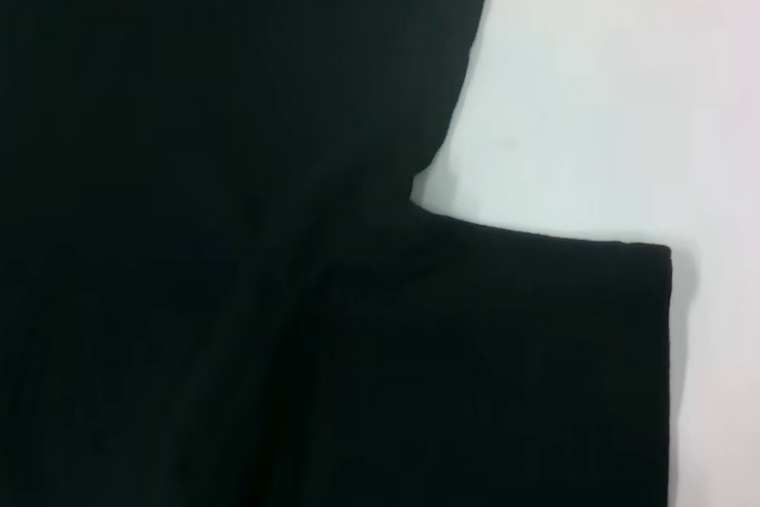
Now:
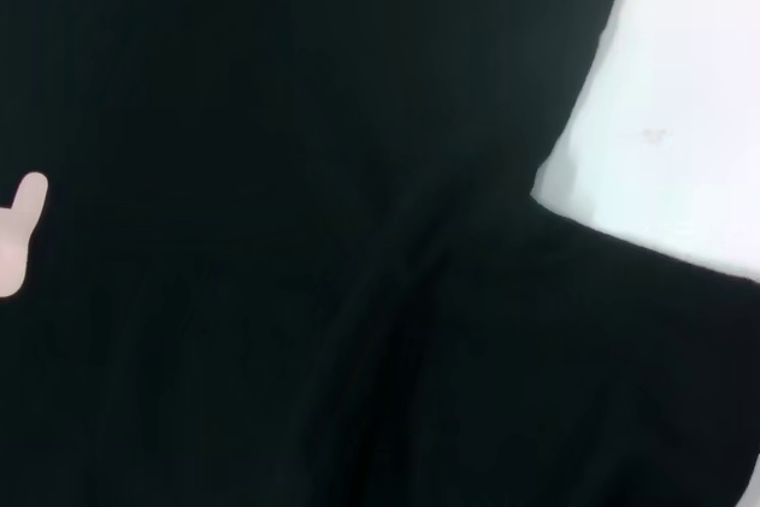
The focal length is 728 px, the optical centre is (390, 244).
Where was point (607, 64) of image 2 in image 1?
[476, 76]
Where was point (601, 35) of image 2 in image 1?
[471, 49]
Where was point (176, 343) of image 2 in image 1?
[48, 359]
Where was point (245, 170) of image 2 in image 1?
[122, 182]
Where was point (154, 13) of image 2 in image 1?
[34, 26]
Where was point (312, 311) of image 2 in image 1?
[187, 322]
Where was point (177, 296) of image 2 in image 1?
[50, 311]
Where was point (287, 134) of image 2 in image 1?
[165, 145]
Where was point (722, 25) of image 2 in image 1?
[581, 39]
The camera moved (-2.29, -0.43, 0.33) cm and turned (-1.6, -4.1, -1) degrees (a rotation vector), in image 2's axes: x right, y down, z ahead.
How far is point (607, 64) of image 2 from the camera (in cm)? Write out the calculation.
In image 1: (476, 76)
Lens distortion: small
Without the rotation = (476, 76) rotated by (1.6, 4.1, 1) degrees = (533, 54)
Shift in x = 533 - 607 = -74 px
Pixels from centre = 533 - 390 = 143 px
Depth = (focal length · move right - pixels from centre · move ahead) / shift = (728 · (-2.29) - 143 · 0.33) / (-74) = (-1667.12 - 47.19) / (-74) = -1714.31 / (-74) = 23.2 cm
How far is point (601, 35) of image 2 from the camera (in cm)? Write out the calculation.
In image 1: (471, 49)
Lens distortion: small
Without the rotation = (471, 49) rotated by (1.6, 4.1, 1) degrees = (529, 27)
Shift in x = 529 - 601 = -72 px
Pixels from centre = 529 - 390 = 139 px
Depth = (focal length · move right - pixels from centre · move ahead) / shift = (728 · (-2.29) - 139 · 0.33) / (-72) = (-1667.12 - 45.87) / (-72) = -1712.99 / (-72) = 23.8 cm
